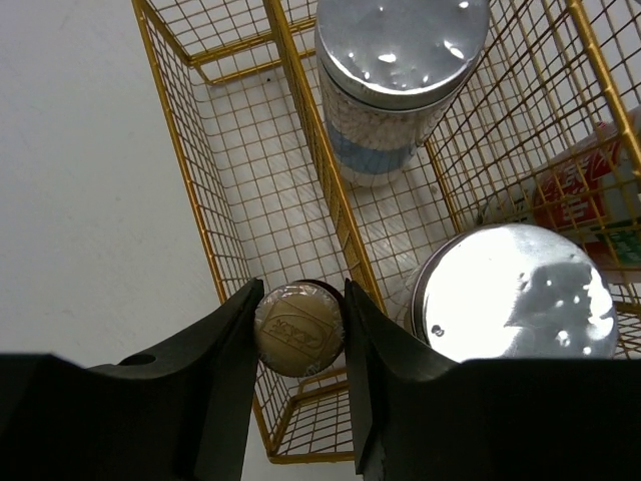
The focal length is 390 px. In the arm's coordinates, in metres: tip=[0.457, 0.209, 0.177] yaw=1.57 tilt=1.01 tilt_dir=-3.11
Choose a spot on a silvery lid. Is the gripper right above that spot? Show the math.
Silvery lid: at (399, 54)
Where the gripper would land: (304, 290)
Error right in the picture: about 0.033 m
Error up in the picture: about 0.077 m
Picture right, in the arm's axes = (cos(yaw), sin(yaw)) = (cos(1.57), sin(1.57)) = (0.001, 1.000)
Picture up, in the arm's axes = (-sin(yaw), cos(yaw)) = (-1.000, 0.001)
Move = error right * picture right + error up * picture up = 0.033 * (0.001, 1.000) + 0.077 * (-1.000, 0.001) = (-0.077, 0.033) m
Target = tip + move = (0.457, 0.209) + (-0.077, 0.033) = (0.380, 0.242) m
Distance to move = sqrt((-0.077)^2 + 0.033^2) = 0.084 m
Lined up (within 0.02 m)? 0.084 >= 0.02, so no
